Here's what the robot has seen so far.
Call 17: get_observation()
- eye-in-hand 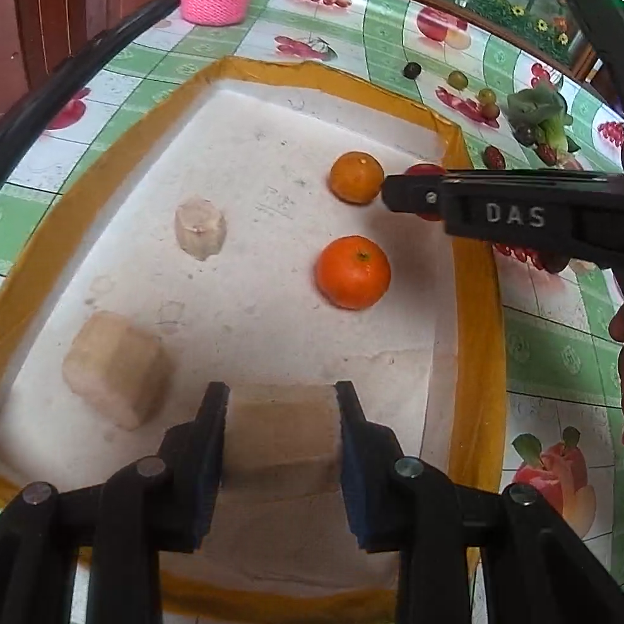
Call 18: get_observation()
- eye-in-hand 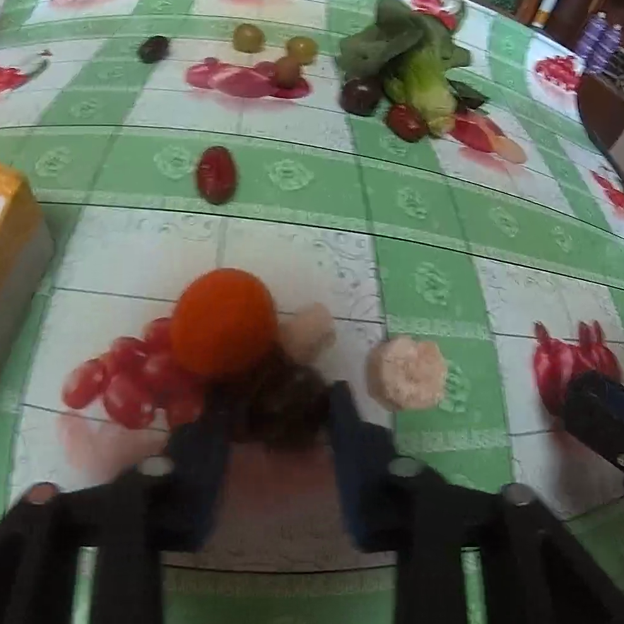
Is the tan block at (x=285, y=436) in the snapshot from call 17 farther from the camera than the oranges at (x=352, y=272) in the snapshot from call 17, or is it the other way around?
From the camera's viewpoint, the farther of the tan block at (x=285, y=436) in the snapshot from call 17 and the oranges at (x=352, y=272) in the snapshot from call 17 is the oranges.
